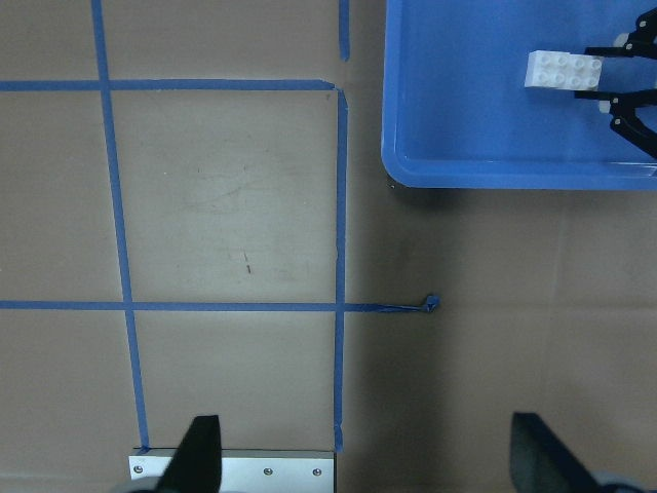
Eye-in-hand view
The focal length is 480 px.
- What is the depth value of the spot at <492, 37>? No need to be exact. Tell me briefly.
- The estimated depth of the spot at <492, 37> from the camera is 46 cm.
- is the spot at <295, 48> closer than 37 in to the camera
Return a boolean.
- True
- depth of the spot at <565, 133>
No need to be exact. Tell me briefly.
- The z-distance from the camera to the spot at <565, 133> is 48 cm.
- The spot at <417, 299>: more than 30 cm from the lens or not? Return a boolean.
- True
